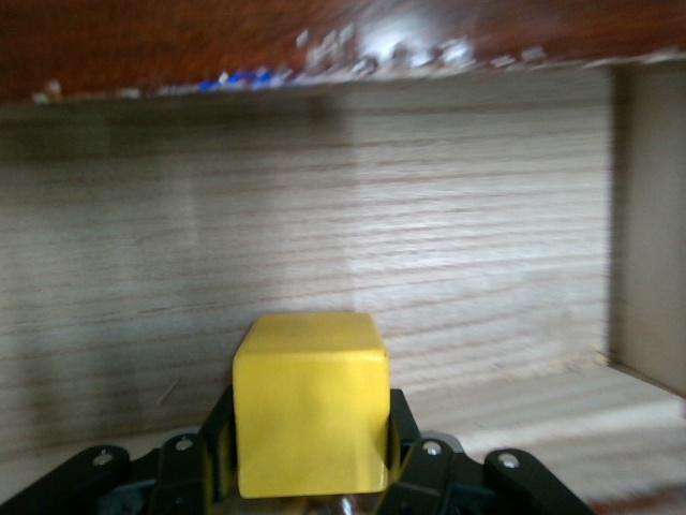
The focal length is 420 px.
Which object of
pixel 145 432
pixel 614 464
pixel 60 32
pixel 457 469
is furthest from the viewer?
pixel 145 432

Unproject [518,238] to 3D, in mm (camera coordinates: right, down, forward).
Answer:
(82, -10, 197)

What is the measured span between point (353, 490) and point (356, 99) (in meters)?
0.15

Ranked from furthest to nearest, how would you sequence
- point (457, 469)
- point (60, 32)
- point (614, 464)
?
point (614, 464)
point (457, 469)
point (60, 32)

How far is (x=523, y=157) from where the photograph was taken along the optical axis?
0.19 meters

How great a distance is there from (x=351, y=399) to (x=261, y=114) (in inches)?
4.64

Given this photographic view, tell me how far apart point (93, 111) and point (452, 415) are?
194 millimetres

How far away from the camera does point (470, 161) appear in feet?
0.62

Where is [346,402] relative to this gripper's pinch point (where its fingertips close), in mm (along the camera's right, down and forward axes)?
(11, -14, -32)

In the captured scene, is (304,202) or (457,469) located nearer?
(457,469)

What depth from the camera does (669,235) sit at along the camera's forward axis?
0.611 ft

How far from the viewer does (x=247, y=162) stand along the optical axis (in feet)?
0.57

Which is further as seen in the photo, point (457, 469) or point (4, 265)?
point (4, 265)

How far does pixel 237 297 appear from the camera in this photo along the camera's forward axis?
0.594ft

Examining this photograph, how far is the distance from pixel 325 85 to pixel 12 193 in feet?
0.48

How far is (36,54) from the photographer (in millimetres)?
83

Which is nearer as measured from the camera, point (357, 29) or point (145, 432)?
point (357, 29)

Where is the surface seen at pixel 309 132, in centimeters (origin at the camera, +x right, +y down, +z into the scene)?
(-1.5, -5.4, 17.6)

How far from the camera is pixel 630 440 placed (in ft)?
0.56

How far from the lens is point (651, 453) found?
6.41 inches

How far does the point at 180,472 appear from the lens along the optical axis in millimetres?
103

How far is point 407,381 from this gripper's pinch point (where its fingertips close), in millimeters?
52

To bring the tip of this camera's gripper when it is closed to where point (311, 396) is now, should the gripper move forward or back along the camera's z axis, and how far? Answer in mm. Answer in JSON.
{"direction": "back", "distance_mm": 33}

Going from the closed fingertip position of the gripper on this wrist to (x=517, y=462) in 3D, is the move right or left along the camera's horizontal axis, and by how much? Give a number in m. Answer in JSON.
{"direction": "right", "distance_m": 0.054}

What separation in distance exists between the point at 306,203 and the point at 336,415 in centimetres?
8.9

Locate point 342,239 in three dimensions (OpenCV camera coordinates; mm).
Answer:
(-1, -9, 184)
